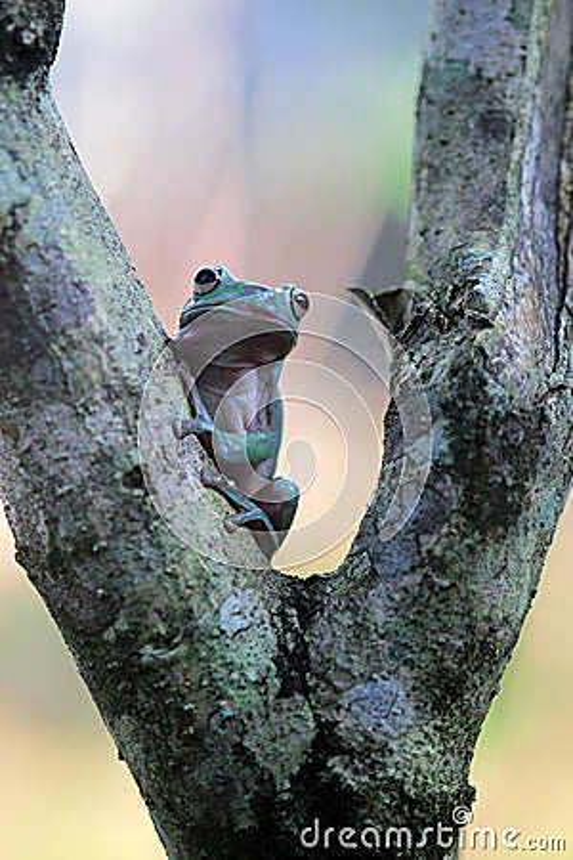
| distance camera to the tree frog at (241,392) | 16.5 inches. |
